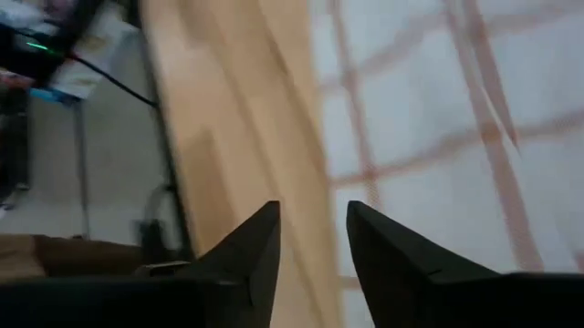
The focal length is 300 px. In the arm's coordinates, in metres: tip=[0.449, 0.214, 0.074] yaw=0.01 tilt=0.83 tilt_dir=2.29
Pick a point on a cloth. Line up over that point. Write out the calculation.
Cloth: pixel (451, 74)
Where the gripper would land: (380, 222)
Offset right in the image ≈ 0.043 m
Offset up in the image ≈ 0.074 m
Image right, in the arm's axes = (cos(yaw), sin(yaw)) = (cos(0.01), sin(0.01)) = (1.000, 0.010)
Image up, in the arm's axes = (-sin(yaw), cos(yaw)) = (-0.010, 1.000)
Move = offset right * image right + offset up * image up = 0.043 * (1.000, 0.010) + 0.074 * (-0.010, 1.000) = (0.042, 0.074) m
Target = tip + move = (0.449, 0.214) + (0.042, 0.074) = (0.491, 0.288) m
Distance to move = sqrt(0.042^2 + 0.074^2) = 0.085 m
Lined up to begin with (within 0.02 m)? 0.085 >= 0.02, so no
